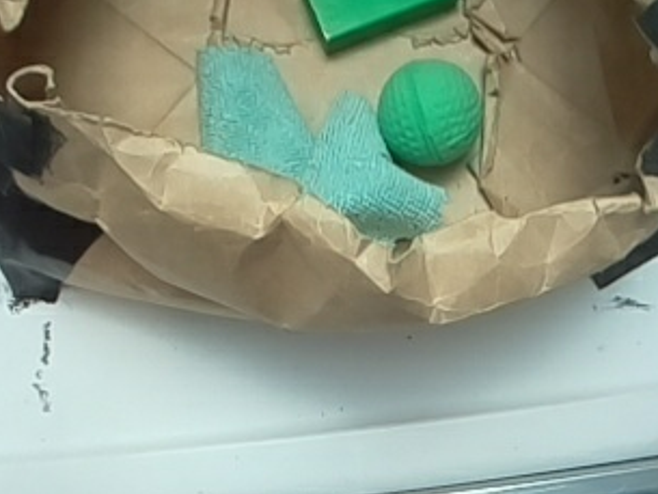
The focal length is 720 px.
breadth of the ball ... 3.9cm
